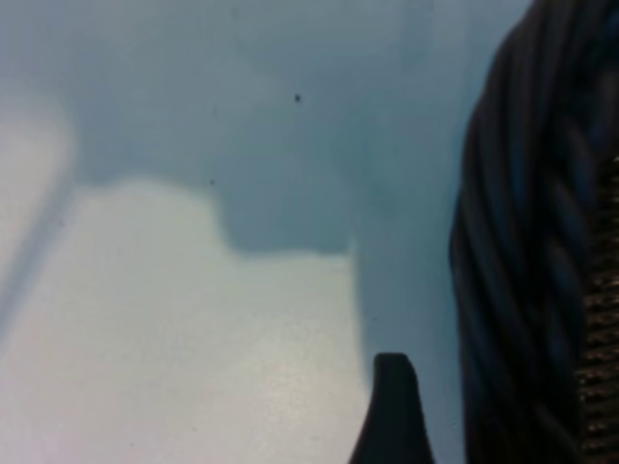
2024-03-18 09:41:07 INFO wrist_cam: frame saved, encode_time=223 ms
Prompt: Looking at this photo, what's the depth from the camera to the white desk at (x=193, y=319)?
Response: roughly 6.2 inches

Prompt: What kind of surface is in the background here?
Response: A pale, smooth surface with small dark specks

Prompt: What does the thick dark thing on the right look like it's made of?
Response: It looks like it's made of twisted or woven cord.

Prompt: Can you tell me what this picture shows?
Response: A blurry close-up shows a dark, twisted, rope-like edge beside a woven texture on the right, a dark rounded tip at the bottom, and a pale surface with shadows across it.

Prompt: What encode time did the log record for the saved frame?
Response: The log recorded an encode time of 223 ms.

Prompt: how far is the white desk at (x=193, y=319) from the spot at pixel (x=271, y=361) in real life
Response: roughly 1.1 inches

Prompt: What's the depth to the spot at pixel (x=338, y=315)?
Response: roughly 6.4 inches

